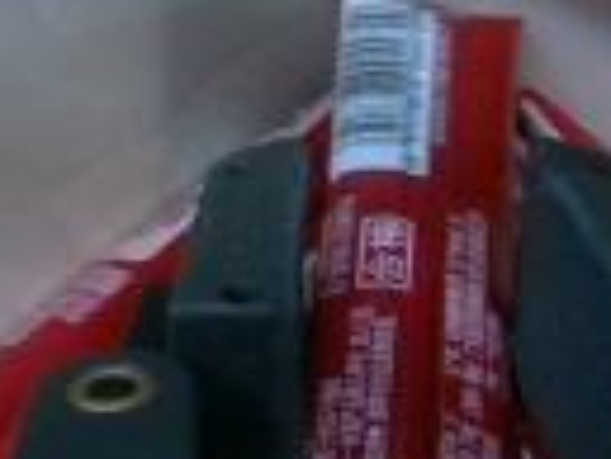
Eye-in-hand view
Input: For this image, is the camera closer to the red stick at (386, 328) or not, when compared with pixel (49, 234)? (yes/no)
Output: yes
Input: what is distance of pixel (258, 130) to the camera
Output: Pixel (258, 130) sits about 13.3 centimeters away.
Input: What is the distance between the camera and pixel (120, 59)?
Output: Roughly 11.0 centimeters.
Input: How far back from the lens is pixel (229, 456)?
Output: Roughly 7.5 centimeters from the viewpoint.
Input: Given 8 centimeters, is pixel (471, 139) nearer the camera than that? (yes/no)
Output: no
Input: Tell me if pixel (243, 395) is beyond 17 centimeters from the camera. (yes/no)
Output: no
